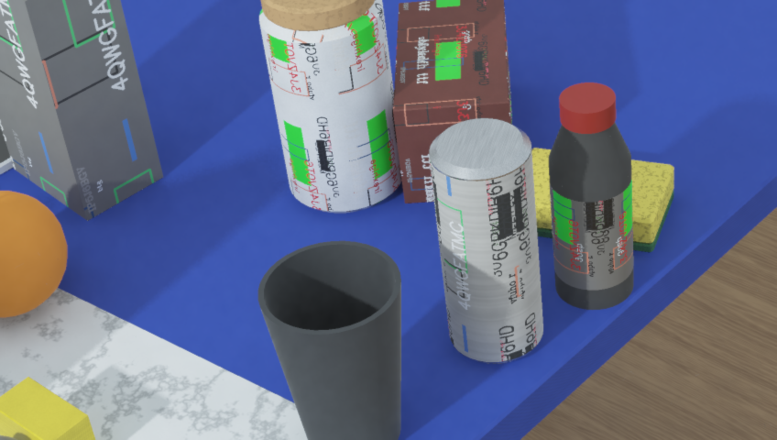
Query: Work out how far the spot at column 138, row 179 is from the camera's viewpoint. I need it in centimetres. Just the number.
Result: 103.1
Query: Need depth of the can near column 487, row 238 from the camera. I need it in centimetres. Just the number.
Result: 80.8
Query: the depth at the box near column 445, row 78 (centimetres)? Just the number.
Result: 97.2
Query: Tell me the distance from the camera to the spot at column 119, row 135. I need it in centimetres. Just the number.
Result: 100.5
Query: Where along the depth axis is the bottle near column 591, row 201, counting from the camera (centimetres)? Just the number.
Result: 84.6
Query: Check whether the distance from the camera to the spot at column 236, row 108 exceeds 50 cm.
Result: yes
